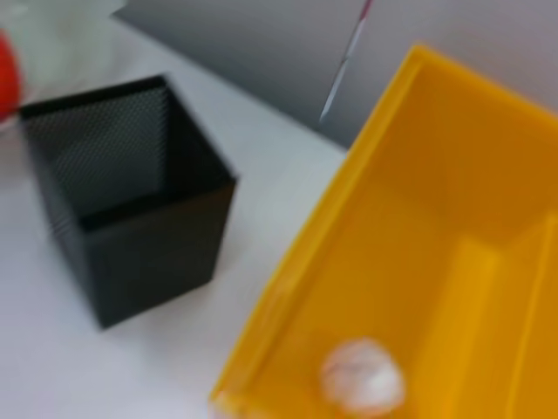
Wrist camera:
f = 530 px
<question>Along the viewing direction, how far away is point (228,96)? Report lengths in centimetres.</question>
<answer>41.5 centimetres</answer>
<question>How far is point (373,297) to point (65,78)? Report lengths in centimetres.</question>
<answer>26.0 centimetres</answer>
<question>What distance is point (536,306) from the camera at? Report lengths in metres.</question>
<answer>0.294 metres</answer>
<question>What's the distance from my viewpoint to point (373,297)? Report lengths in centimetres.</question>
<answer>34.5 centimetres</answer>
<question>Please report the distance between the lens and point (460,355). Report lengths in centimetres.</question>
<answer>33.5 centimetres</answer>
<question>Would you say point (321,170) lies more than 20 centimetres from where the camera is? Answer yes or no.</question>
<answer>yes</answer>
